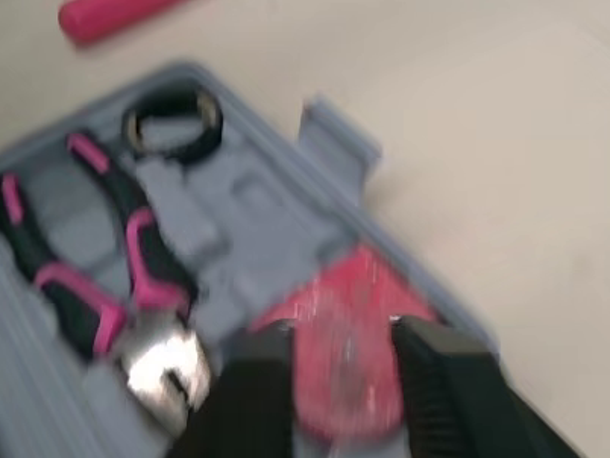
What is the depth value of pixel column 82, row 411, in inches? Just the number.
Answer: 7.5
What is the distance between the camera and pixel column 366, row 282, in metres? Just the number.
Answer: 0.205
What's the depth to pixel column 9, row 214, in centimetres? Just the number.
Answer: 23.7
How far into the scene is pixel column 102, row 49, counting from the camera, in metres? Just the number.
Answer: 0.350
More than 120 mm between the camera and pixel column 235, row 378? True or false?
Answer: False.
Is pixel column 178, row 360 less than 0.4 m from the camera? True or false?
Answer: True.
